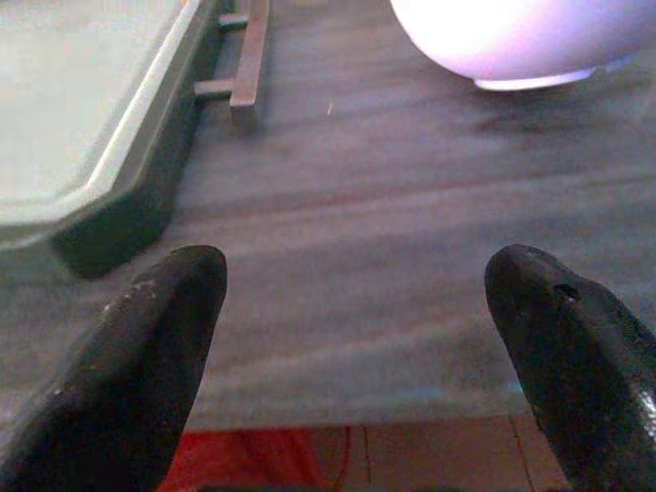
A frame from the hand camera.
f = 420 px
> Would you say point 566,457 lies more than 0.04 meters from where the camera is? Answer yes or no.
Yes.
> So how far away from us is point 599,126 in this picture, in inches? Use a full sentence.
Relative to the camera, point 599,126 sits at a depth of 6.6 inches.
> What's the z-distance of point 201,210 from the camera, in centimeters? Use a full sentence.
Point 201,210 sits 15.3 centimeters from the camera.
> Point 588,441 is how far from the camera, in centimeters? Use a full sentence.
Measured from the camera, point 588,441 is 6.5 centimeters away.
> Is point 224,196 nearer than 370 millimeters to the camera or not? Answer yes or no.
Yes.
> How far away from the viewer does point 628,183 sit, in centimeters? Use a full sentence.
In camera coordinates, point 628,183 has a depth of 14.7 centimeters.
